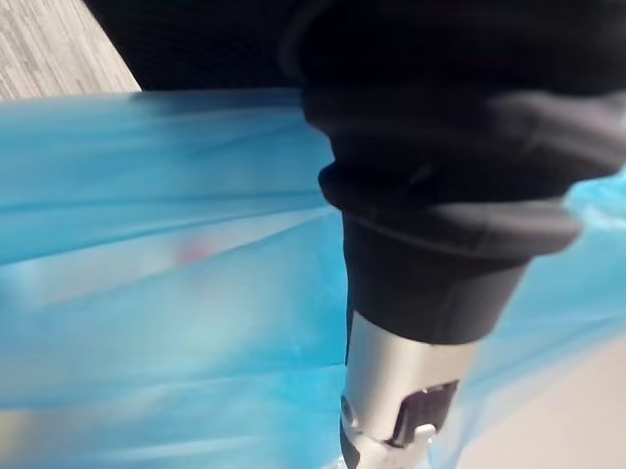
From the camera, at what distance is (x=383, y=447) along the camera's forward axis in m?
0.161

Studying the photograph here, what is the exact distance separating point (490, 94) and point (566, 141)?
25 millimetres

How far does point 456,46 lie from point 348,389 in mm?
118

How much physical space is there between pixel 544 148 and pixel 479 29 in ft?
0.098

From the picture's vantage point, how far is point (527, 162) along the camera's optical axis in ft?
0.224

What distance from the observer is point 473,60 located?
0.063m

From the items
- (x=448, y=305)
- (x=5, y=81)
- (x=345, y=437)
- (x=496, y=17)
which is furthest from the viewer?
(x=5, y=81)

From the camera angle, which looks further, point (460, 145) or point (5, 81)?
point (5, 81)

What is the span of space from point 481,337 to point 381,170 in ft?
0.220

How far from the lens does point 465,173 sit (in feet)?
0.229

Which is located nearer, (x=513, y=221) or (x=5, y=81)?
(x=513, y=221)

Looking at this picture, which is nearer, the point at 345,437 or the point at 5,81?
the point at 345,437

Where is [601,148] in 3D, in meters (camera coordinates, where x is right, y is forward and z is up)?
(0.102, 0.104, 0.031)

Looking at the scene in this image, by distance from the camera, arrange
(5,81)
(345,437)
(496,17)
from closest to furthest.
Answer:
(496,17) → (345,437) → (5,81)

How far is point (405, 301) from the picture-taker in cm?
9.1

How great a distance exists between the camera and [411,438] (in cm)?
15.5

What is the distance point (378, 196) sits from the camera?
78mm

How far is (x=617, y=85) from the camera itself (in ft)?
0.294

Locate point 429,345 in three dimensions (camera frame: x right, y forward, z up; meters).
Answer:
(0.038, 0.095, -0.036)

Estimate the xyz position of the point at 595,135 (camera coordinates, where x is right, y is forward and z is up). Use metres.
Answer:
(0.101, 0.105, 0.035)

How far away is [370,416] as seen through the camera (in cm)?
13.9

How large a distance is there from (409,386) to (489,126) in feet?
0.283
